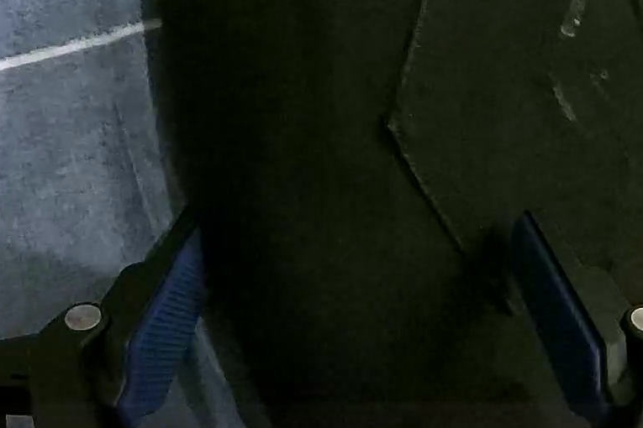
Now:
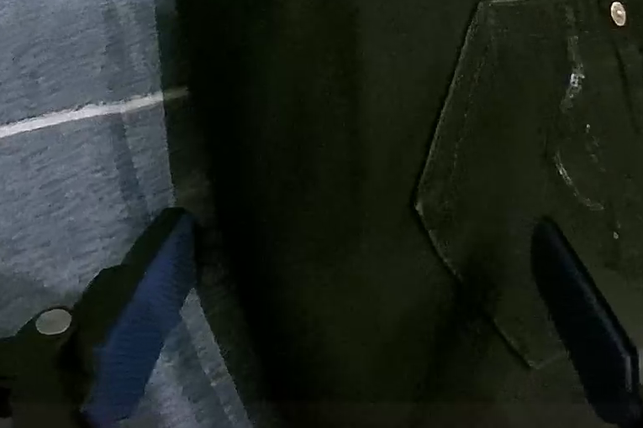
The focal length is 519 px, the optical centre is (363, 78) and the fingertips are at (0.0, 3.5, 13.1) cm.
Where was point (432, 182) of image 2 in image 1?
[406, 103]
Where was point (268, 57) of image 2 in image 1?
out of view
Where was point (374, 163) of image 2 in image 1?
[342, 82]
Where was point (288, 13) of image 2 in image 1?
out of view
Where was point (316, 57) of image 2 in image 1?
out of view
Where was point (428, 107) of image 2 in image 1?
[398, 27]
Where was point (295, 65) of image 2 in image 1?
out of view
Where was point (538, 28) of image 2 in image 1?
out of view
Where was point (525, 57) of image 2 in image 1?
out of view
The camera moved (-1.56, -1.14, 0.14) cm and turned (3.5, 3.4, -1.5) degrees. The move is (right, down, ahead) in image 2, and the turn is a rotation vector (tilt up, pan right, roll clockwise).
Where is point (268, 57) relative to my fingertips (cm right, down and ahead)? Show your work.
In image 1: out of view, so can't triangulate
Estimated depth: about 11.4 cm
Right of the camera = (x - centre x) * depth / focal length = (268 - 363) * 11.4 / 519 = -2.1 cm
Down from the camera = (y - centre y) * depth / focal length = (57 - 78) * 11.4 / 519 = -0.5 cm
Offset = (right, down, depth) - fingertips = (-2.1, -0.5, 11.4) - (0.0, 3.5, 13.1) = (-2.1, -4.0, -1.7) cm
Between the fingers? no
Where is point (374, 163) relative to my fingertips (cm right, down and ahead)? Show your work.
In image 1: (342, 82)
Lens distortion: small
Without the rotation = (342, 82) rotated by (-3.5, -3.4, 1.5) degrees = (310, 113)
Parallax in x = 310 - 374 = -64 px
Pixels from centre = 310 - 363 = -53 px
Depth = (focal length * move right - pixels from centre * move ahead) / parallax = (519 * (-1.56) - (-53) * 0.14) / (-64) = (-809.64 - (-7.42)) / (-64) = -802.22 / (-64) = 12.5 cm
Right of the camera = (x - centre x) * depth / focal length = (374 - 363) * 12.5 / 519 = 0.3 cm
Down from the camera = (y - centre y) * depth / focal length = (163 - 78) * 12.5 / 519 = 2.0 cm
Offset = (right, down, depth) - fingertips = (0.3, 2.0, 12.5) - (0.0, 3.5, 13.1) = (0.3, -1.5, -0.6) cm
Between the fingers? maybe
